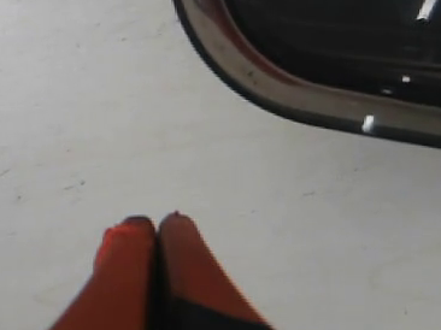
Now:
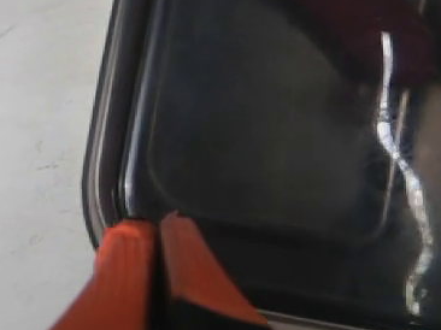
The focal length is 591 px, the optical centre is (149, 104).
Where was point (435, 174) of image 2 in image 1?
out of view
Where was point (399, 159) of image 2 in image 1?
out of view
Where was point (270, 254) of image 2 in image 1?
out of view
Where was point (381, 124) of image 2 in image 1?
out of view
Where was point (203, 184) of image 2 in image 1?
out of view
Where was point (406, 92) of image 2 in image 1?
out of view
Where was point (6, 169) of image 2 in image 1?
out of view
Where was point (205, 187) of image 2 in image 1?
out of view
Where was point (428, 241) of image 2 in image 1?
out of view
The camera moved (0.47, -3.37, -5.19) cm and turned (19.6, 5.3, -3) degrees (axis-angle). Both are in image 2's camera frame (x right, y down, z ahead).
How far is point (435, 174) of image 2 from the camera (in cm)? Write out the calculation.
Match in image 1: out of view, so can't triangulate
Estimated depth ≈ 24.5 cm
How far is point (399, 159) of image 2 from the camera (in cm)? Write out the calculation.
Match in image 1: out of view, so can't triangulate
Estimated depth ≈ 24.5 cm
